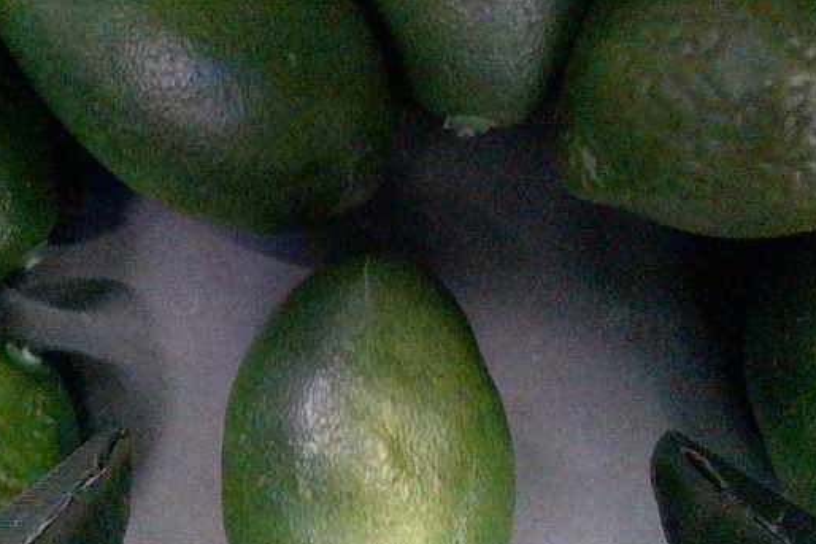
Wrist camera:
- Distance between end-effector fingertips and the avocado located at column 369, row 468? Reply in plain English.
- The distance from the fingertips to the avocado located at column 369, row 468 is 0.006 metres.
